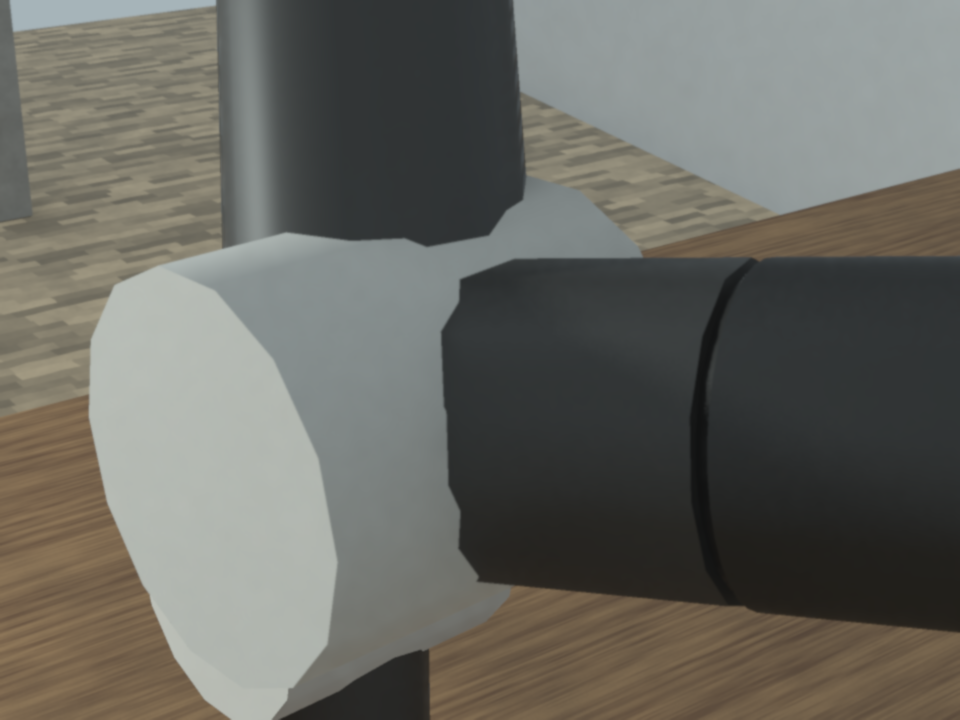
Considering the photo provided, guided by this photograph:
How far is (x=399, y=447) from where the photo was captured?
0.268 m

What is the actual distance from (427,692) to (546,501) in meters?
0.260

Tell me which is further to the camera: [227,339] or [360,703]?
[360,703]

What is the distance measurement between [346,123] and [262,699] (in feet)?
0.718

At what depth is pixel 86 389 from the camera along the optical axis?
269.6cm

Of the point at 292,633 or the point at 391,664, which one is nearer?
the point at 292,633

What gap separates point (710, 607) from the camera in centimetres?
74.0

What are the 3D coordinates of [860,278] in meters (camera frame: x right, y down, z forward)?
(0.057, -0.012, 0.255)

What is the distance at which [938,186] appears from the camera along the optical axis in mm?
1325

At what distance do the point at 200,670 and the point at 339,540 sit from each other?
0.798 feet

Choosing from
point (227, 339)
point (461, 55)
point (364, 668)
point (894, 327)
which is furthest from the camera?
point (364, 668)

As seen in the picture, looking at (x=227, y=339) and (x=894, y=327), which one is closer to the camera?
(x=894, y=327)

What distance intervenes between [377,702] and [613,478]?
0.247 metres

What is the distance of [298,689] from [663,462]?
0.226m

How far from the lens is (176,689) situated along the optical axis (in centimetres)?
68.2

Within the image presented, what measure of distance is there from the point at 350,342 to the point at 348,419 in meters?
0.013

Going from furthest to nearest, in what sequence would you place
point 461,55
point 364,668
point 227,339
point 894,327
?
point 364,668, point 461,55, point 227,339, point 894,327

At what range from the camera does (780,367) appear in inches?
9.81

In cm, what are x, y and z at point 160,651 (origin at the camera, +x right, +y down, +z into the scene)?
(-13.3, 12.1, 70.8)

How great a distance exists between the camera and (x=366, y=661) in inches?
18.56

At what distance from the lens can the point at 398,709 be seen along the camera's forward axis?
0.494 meters

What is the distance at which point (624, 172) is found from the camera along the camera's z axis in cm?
382.0

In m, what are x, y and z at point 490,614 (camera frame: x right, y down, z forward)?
(0.003, 0.076, 0.512)
